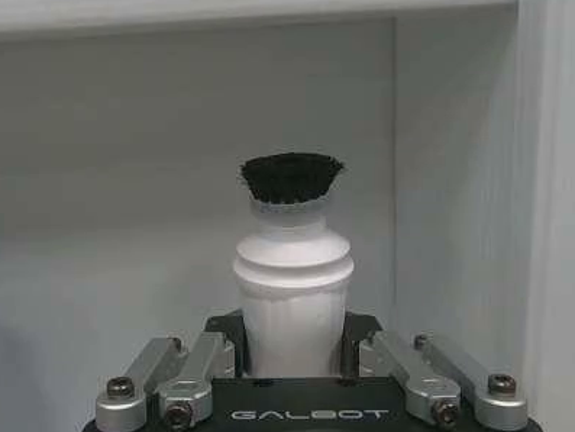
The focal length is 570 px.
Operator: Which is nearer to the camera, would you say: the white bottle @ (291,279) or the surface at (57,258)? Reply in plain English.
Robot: Of the white bottle @ (291,279) and the surface at (57,258), the lower depth value goes to the white bottle @ (291,279).
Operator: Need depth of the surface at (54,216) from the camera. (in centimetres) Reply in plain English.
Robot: The distance from the camera to the surface at (54,216) is 24.3 centimeters.
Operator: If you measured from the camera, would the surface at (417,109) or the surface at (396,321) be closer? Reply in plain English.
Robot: The surface at (417,109) and the surface at (396,321) differ in depth, and the closer of them is the surface at (417,109).
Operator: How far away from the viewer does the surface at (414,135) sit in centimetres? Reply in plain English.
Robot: The z-distance from the camera to the surface at (414,135) is 24.7 centimeters.
